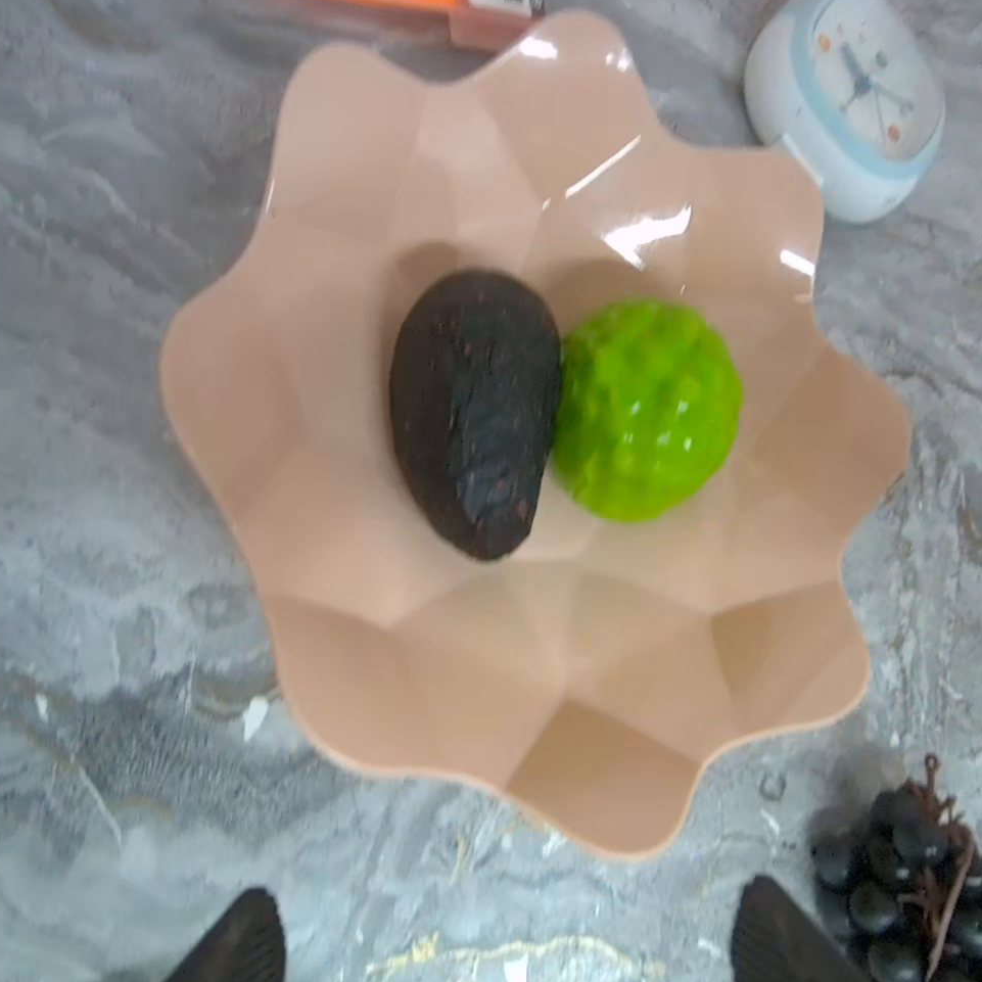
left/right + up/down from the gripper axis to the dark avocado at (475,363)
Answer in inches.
It's 0.3 inches left and 1.4 inches up in the gripper's frame.
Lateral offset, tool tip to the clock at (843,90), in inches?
Should be 6.6 inches right.
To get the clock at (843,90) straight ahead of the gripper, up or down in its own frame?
In gripper coordinates, pointing straight at the clock at (843,90) requires the gripper to move up.
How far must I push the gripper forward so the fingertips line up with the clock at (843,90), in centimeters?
Estimated 32.2 centimeters.
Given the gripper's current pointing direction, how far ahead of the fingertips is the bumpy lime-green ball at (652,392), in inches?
Roughly 6.0 inches.
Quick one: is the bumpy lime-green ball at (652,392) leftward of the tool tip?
No
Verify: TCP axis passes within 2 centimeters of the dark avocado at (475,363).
No
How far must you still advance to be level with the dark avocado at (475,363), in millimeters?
Around 150 millimeters to go.
